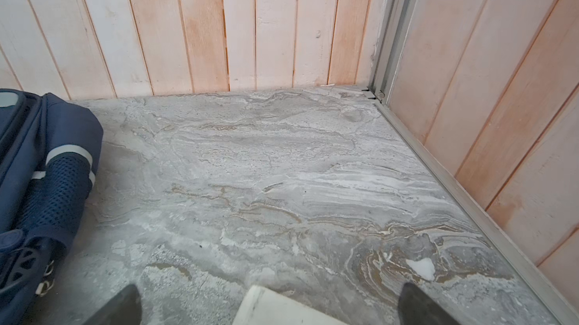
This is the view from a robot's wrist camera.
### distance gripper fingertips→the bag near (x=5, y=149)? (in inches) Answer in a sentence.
That's about 11.3 in.

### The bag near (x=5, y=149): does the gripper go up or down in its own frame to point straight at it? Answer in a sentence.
You'd move down.

